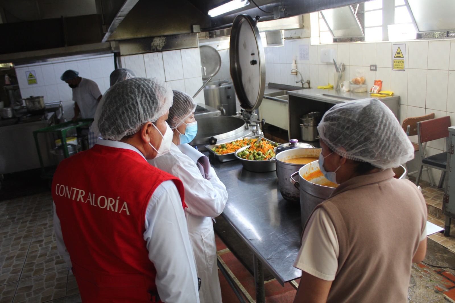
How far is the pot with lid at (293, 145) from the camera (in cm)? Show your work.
Opposite edges: (273, 150), (309, 144)
Physical size ≈ 23.9 cm
Size in pixels = √((309 - 273)² + (150 - 144)²) = 36 px
Focal length ≈ 330 px
Depth = focal length · physical size / size in pixels = 330 · 23.9 / 36 = 219.1 cm
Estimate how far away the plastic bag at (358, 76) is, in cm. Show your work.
Opposite edges: (358, 69), (358, 84)
Physical size ≈ 22.1 cm
Size in pixels = 84 - 69 = 15 px
Depth = focal length · physical size / size in pixels = 330 · 22.1 / 15 = 486.2 cm
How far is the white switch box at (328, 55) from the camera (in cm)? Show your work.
Opposite edges: (320, 56), (335, 56)
Physical size ≈ 24.5 cm
Size in pixels = 335 - 320 = 15 px
Depth = focal length · physical size / size in pixels = 330 · 24.5 / 15 = 539.0 cm
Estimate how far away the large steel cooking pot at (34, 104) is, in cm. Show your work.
Opposite edges: (25, 104), (45, 104)
Physical size ≈ 32.3 cm
Size in pixels = 45 - 25 = 20 px
Depth = focal length · physical size / size in pixels = 330 · 32.3 / 20 = 532.9 cm
